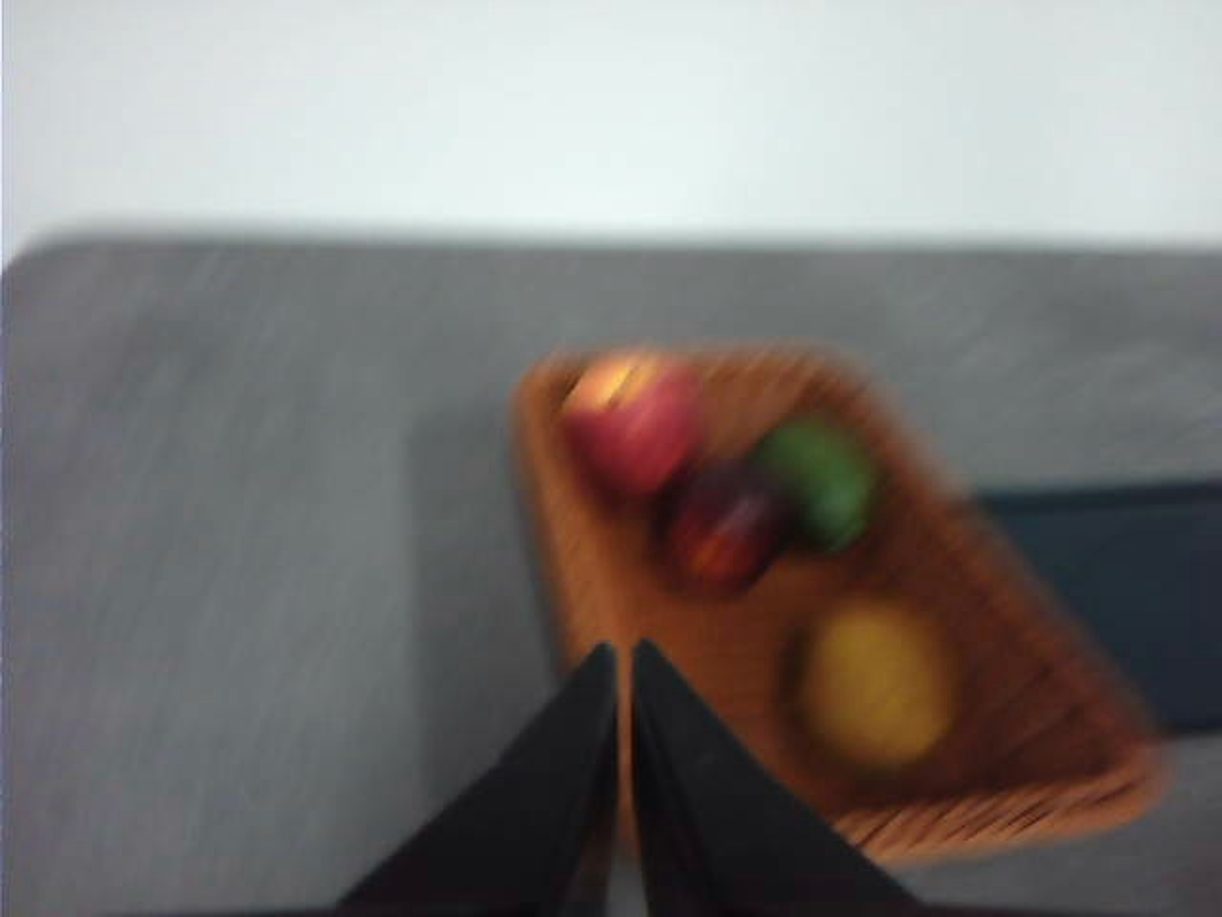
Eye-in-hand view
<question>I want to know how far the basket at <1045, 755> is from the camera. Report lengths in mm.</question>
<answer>About 331 mm from the camera.</answer>
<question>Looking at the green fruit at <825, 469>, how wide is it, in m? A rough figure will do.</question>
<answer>That'd be about 0.07 m.</answer>
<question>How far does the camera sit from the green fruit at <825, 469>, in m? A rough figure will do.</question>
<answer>Approximately 0.42 m.</answer>
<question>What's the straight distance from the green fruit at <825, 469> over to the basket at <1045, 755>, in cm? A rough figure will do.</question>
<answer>Close to 15 cm.</answer>
